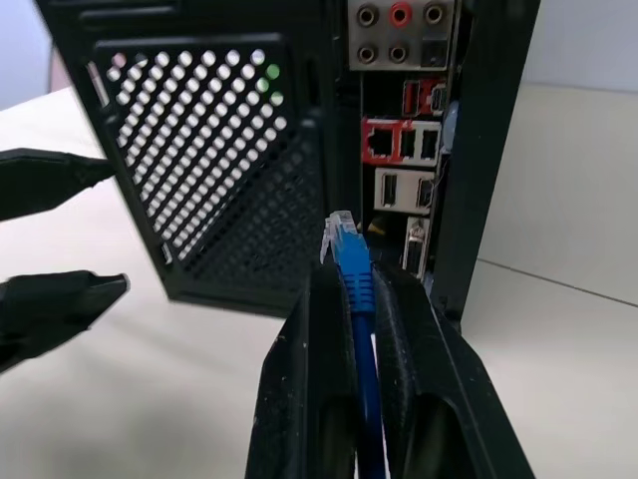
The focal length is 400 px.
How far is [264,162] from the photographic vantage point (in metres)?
0.183

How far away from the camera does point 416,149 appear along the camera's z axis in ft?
0.531

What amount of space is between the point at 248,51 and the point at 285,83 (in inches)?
0.72

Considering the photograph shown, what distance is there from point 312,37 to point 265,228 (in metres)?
0.097

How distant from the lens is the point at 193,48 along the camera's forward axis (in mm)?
157

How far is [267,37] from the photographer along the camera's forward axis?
0.147m

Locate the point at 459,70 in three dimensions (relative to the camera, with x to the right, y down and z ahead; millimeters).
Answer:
(52, -61, 140)

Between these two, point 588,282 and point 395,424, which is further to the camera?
point 588,282

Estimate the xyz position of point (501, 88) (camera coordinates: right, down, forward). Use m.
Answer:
(0.066, -0.054, 0.138)

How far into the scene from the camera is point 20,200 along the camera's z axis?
0.161 m

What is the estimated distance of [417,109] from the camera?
152 millimetres

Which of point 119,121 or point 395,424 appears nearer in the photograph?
point 395,424

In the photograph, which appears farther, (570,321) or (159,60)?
(570,321)

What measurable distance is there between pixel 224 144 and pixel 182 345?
0.132 metres

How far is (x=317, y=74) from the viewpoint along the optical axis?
152mm

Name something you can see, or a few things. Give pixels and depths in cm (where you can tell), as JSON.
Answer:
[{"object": "blue ethernet cable", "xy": [353, 274]}, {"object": "vent grille", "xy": [209, 151], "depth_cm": 18.7}, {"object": "port", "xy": [380, 143], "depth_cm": 16.4}]

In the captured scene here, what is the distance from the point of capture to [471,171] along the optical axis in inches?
6.29
